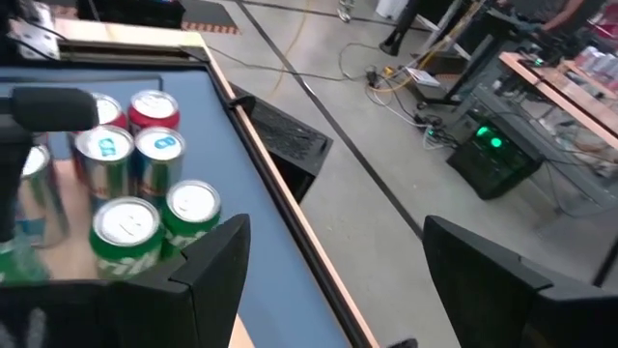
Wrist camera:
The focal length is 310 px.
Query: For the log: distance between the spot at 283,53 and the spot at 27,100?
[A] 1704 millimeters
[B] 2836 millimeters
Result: [B] 2836 millimeters
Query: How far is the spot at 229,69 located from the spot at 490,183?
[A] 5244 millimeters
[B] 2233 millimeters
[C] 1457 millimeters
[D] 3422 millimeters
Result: [B] 2233 millimeters
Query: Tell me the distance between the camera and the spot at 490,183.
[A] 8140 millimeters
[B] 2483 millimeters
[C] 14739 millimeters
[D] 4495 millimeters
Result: [B] 2483 millimeters
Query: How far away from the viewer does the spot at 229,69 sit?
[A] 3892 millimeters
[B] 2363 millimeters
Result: [B] 2363 millimeters
